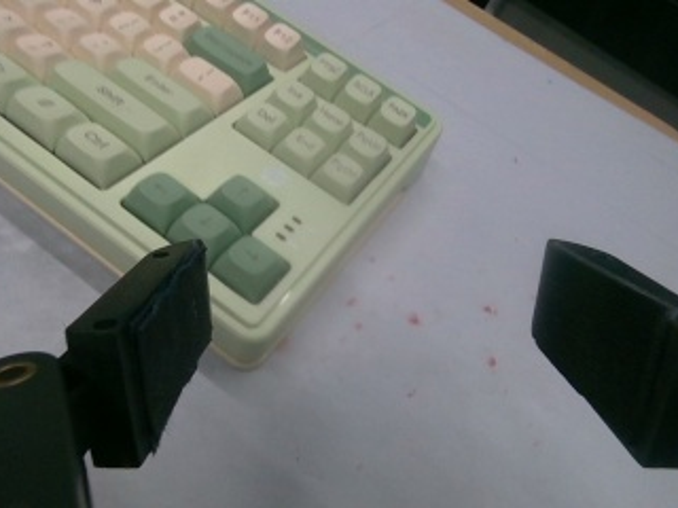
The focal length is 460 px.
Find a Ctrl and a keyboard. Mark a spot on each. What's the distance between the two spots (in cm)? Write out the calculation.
Ctrl: pixel (92, 151), depth ≈ 15.2 cm
Keyboard: pixel (166, 117), depth ≈ 17.4 cm
Difference across the image ≈ 2.4 cm
Depth difference = 17.4 − 15.2 = 2.2 cm
Total distance = √(difference across the image² + depth difference²) = √(2.4² + 2.2²) = 3.3 cm
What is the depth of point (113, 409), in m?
0.066
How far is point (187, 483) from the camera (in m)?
0.130
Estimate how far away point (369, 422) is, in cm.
15.8
